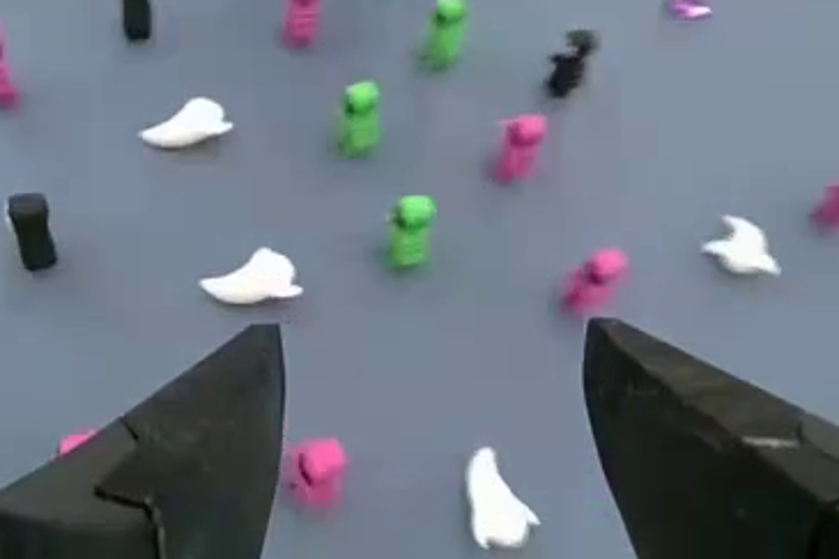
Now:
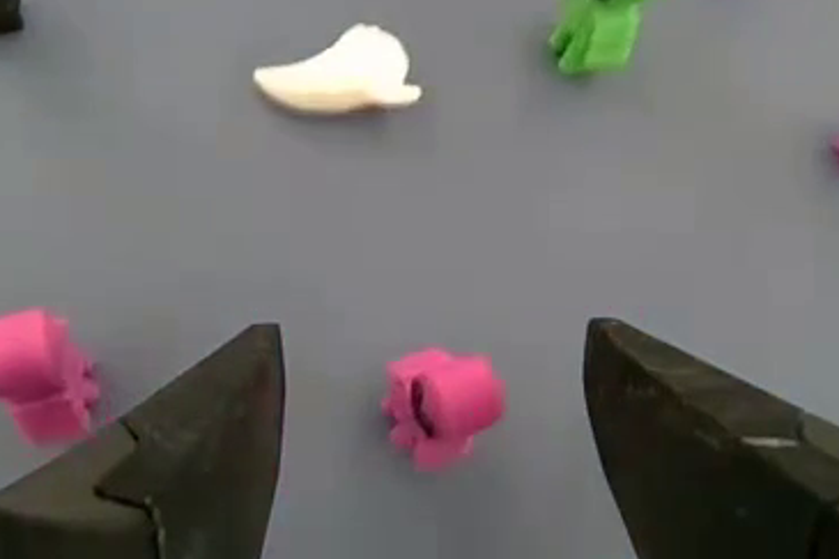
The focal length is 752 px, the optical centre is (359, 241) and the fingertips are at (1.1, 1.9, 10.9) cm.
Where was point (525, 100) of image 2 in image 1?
[368, 286]
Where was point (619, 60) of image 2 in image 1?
[421, 259]
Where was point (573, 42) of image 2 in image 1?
[394, 250]
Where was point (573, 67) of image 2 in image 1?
[397, 264]
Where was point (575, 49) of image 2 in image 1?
[395, 254]
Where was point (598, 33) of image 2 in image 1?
[404, 245]
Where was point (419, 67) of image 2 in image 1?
[300, 273]
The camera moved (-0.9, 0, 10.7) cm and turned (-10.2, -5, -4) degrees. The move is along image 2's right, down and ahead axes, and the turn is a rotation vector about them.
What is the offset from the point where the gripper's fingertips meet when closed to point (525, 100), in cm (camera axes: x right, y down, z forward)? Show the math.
Match in image 1: (368, 286)
Lens distortion: small
Corrected for the turn = (368, 286) rotated by (10.2, 5, 4) degrees = (436, 154)
Disparity in x = 436 - 525 = -89 px
Pixels from centre = 436 - 359 = 77 px
Depth = (focal length * move right - pixels from centre * move ahead) / disparity = (752 * (-0.9) - 77 * 10.7) / (-89) = (-676.8 - 823.9) / (-89) = -1500.7 / (-89) = 16.9 cm
Right of the camera = (x - centre x) * depth / focal length = (525 - 359) * 16.9 / 752 = 3.7 cm
Down from the camera = (y - centre y) * depth / focal length = (100 - 241) * 16.9 / 752 = -3.2 cm
Offset = (right, down, depth) - fingertips = (3.7, -3.2, 16.9) - (1.1, 1.9, 10.9) = (2.6, -5.1, 6.0) cm
If I closed now, would that point be between the fingertips? no
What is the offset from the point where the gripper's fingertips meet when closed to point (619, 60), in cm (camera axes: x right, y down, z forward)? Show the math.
Match in image 1: (421, 259)
Lens distortion: small
Corrected for the turn = (421, 259) rotated by (10.2, 5, 4) degrees = (492, 130)
Disparity in x = 492 - 619 = -127 px
Pixels from centre = 492 - 359 = 133 px
Depth = (focal length * move right - pixels from centre * move ahead) / disparity = (752 * (-0.9) - 133 * 10.7) / (-127) = (-676.8 - 1423.1) / (-127) = -2099.9 / (-127) = 16.5 cm
Right of the camera = (x - centre x) * depth / focal length = (619 - 359) * 16.5 / 752 = 5.7 cm
Down from the camera = (y - centre y) * depth / focal length = (60 - 241) * 16.5 / 752 = -4.0 cm
Offset = (right, down, depth) - fingertips = (5.7, -4.0, 16.5) - (1.1, 1.9, 10.9) = (4.6, -5.9, 5.6) cm
If I closed now, would that point be between the fingertips? no
